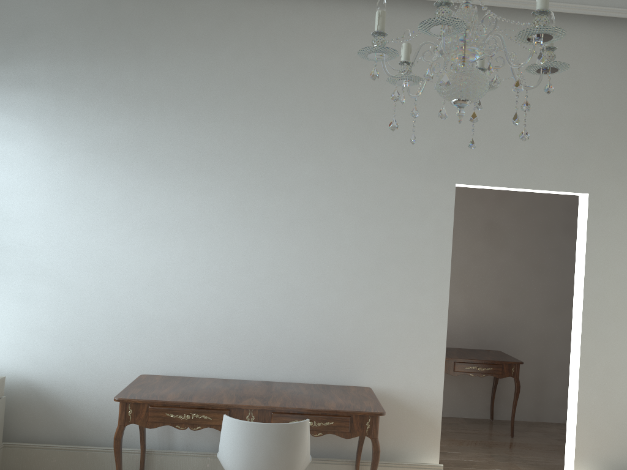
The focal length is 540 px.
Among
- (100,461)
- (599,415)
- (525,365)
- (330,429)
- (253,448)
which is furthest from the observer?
(525,365)

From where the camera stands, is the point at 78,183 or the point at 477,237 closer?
the point at 78,183

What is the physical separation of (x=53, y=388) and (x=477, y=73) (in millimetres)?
3164

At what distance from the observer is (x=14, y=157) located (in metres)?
3.45

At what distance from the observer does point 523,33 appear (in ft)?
4.63

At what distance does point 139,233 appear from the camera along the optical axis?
348 cm

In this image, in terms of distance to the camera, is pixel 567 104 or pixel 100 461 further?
pixel 567 104

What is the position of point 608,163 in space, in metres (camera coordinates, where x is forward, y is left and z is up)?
(3.64, -1.98, 0.48)

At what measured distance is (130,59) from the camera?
350cm

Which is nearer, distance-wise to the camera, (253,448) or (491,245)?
(253,448)

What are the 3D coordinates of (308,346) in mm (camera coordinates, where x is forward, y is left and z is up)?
(3512, 30, -723)

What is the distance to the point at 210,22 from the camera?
3.53m

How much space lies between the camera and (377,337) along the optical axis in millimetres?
3534

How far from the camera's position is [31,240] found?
3.45m

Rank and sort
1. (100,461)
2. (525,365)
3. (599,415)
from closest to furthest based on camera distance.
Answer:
(100,461), (599,415), (525,365)

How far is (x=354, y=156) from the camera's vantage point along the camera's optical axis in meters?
3.56

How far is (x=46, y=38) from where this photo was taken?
3482mm

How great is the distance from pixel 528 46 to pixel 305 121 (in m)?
1.58

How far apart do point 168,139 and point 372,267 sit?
5.12ft

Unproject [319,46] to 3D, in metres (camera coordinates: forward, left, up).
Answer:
(3.56, -0.04, 1.24)

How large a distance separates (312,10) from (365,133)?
88 centimetres

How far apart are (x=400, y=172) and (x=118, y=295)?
6.51 ft

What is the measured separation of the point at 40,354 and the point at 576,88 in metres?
3.90
